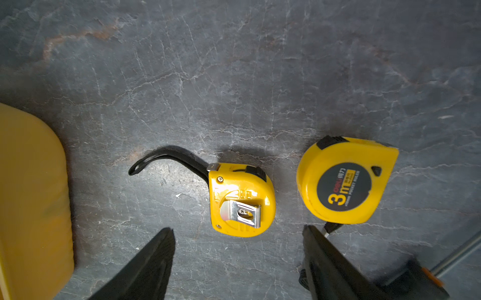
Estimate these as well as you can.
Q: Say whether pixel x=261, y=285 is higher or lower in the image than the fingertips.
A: lower
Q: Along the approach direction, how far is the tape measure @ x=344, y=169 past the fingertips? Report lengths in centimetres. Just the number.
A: 3.2
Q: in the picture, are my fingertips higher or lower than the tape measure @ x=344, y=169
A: lower
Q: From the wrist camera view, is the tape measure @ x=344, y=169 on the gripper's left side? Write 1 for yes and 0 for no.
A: 0
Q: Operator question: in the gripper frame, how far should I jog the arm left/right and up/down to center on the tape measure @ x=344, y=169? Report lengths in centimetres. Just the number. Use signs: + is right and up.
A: 7.1, 2.5
